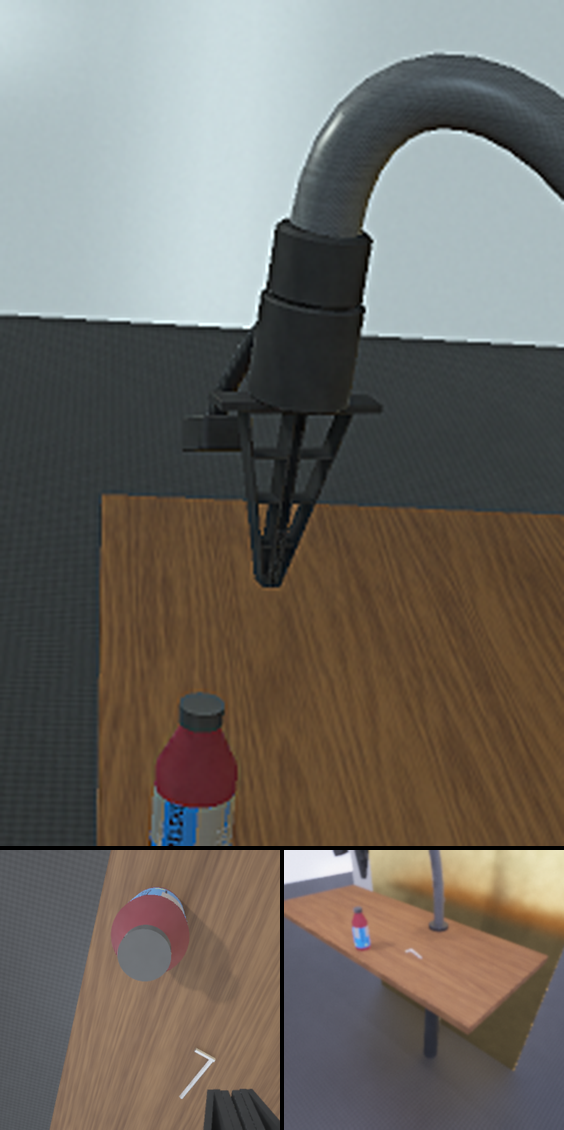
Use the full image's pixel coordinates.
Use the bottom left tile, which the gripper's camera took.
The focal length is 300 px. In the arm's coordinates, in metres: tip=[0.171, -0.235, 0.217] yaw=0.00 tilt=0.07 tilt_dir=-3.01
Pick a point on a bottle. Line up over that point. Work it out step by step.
Bottle: at (148, 941)
Going straight down, the gripper lands at: (186, 931)
Error right in the image: about -0.028 m
Error up in the image: about 0.026 m (measured parallel to the ground, though from here the point appears below the landing spot)
Image right, in the arm's axes = (cos(yaw), sin(yaw)) = (cos(0.00), sin(0.00)) = (1.000, 0.000)
Image up, in the arm's axes = (-sin(yaw), cos(yaw)) = (0.000, 1.000)
Move = error right * image right + error up * image up = -0.028 * (1.000, 0.000) + 0.026 * (0.000, 1.000) = (-0.028, 0.026) m
Target = tip + move = (0.171, -0.235) + (-0.028, 0.026) = (0.143, -0.209) m
Length of the move = sqrt((-0.028)^2 + 0.026^2) = 0.038 m
Already lined up (within 0.02 m)? 0.038 >= 0.02, so no
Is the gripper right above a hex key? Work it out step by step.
Hex key: at (200, 1072)
Going straight down, the gripper lands at: (186, 931)
Error right in the image: about 0.025 m
Error up in the image: about -0.177 m
Image right, in the arm's axes = (cos(yaw), sin(yaw)) = (cos(0.00), sin(0.00)) = (1.000, 0.000)
Image up, in the arm's axes = (-sin(yaw), cos(yaw)) = (0.000, 1.000)
Move = error right * image right + error up * image up = 0.025 * (1.000, 0.000) + (-0.177) * (0.000, 1.000) = (0.025, -0.177) m
Target = tip + move = (0.171, -0.235) + (0.025, -0.177) = (0.196, -0.412) m
Length of the move = sqrt(0.025^2 + (-0.177)^2) = 0.179 m
Lined up (within 0.02 m)? 0.179 >= 0.02, so no
